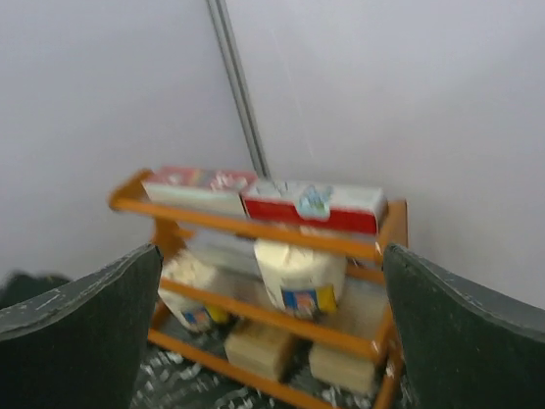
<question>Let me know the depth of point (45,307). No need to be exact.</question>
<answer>86 millimeters</answer>
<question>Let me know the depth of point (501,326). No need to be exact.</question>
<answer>72 millimeters</answer>
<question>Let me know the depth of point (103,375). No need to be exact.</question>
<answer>99 millimeters</answer>
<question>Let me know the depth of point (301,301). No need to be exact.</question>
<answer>529 millimeters</answer>
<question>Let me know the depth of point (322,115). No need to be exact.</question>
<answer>683 millimeters</answer>
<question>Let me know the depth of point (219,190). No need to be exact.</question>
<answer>566 millimeters</answer>
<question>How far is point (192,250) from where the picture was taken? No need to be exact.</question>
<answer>715 millimeters</answer>
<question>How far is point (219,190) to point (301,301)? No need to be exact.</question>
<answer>198 millimeters</answer>
